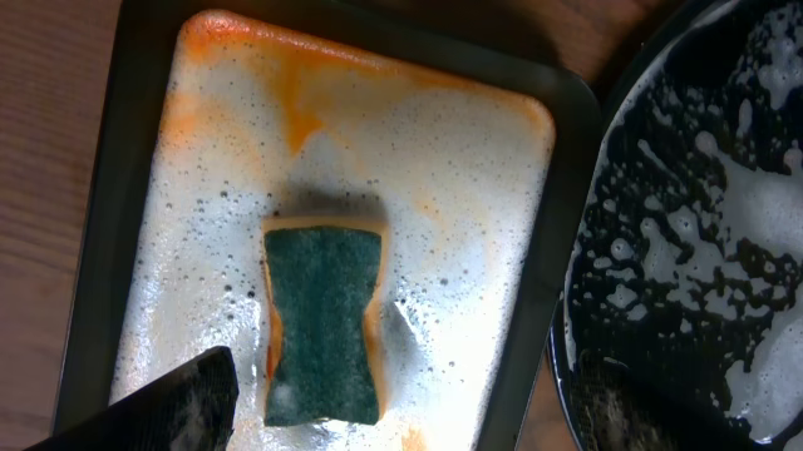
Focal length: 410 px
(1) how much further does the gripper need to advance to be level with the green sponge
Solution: Measured along the approach axis, the fingertips are short of the green sponge by 0.06 m.
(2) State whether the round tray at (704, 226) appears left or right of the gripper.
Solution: In the photo, the round tray is found to the right of the gripper.
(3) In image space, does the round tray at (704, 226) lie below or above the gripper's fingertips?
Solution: In the shot, the round tray at (704, 226) is above the gripper's fingertips.
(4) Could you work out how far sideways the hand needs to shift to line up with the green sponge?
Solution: Lining my fingers up with the green sponge takes a sideways move of 0.03 m left.
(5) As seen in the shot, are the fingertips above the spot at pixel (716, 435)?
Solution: Yes.
